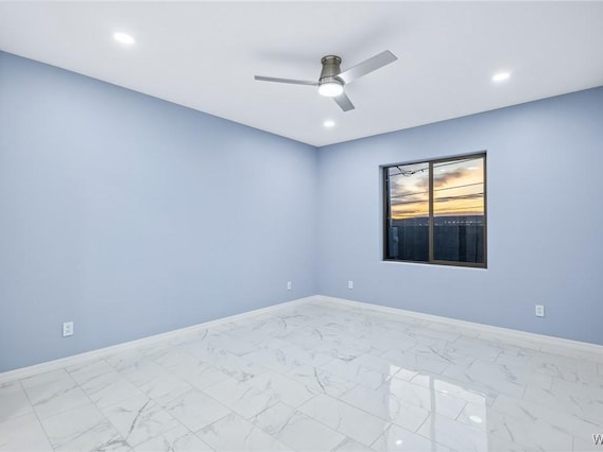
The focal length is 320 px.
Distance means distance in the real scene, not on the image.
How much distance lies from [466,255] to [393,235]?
1135 mm

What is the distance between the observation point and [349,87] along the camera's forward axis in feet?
10.7

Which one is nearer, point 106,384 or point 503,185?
point 106,384

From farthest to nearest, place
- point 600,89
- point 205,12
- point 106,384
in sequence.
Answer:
point 600,89 > point 106,384 > point 205,12

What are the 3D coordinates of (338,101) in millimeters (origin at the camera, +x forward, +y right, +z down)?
(2934, 340, -1144)

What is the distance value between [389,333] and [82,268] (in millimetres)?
3329

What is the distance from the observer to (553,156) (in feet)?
11.2

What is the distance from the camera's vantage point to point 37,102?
2874 millimetres

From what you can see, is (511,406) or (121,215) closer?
(511,406)

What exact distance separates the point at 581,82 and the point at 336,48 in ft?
8.25

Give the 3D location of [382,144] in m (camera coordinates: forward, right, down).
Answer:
(4.85, 1.24, -1.24)

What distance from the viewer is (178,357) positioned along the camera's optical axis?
10.5 feet

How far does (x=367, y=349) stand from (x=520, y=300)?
1.87 meters

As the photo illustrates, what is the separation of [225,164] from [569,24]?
11.9 ft

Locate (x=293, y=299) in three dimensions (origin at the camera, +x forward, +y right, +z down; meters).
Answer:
(5.20, -0.12, 1.20)

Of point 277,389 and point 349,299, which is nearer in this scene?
point 277,389

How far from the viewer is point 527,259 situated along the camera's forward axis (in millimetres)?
3552

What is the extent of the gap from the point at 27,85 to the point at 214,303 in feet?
9.35

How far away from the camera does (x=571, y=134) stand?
3.30 m

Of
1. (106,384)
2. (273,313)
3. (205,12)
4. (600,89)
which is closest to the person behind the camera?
(205,12)

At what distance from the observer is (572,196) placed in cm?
328

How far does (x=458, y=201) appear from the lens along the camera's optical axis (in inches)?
171

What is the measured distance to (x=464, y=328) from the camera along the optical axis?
3935mm
